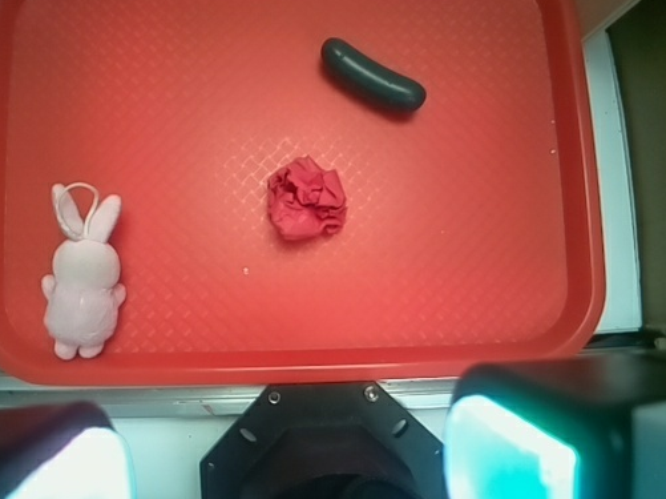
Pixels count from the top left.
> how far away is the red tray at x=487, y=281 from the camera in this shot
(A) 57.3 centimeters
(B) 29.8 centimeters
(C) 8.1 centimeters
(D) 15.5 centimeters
B
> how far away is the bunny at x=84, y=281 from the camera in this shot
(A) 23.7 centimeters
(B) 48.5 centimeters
A
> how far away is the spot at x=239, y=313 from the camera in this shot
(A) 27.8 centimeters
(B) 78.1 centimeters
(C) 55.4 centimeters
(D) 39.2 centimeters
A
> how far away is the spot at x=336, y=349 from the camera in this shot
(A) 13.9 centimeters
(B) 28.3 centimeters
B
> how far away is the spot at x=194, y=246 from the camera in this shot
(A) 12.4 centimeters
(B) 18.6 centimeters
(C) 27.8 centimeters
C
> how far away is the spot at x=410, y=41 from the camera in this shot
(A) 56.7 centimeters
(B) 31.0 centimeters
B
